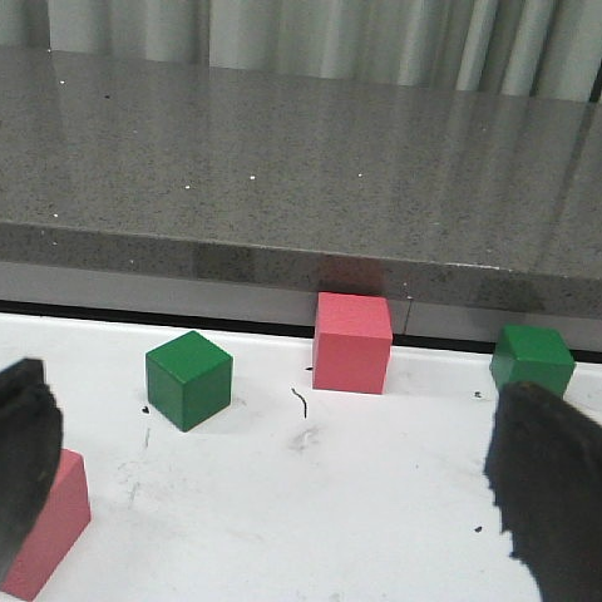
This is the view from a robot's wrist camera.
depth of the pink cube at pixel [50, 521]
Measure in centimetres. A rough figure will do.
35 cm
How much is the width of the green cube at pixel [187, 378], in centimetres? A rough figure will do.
7 cm
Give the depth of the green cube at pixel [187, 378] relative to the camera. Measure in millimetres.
448 mm
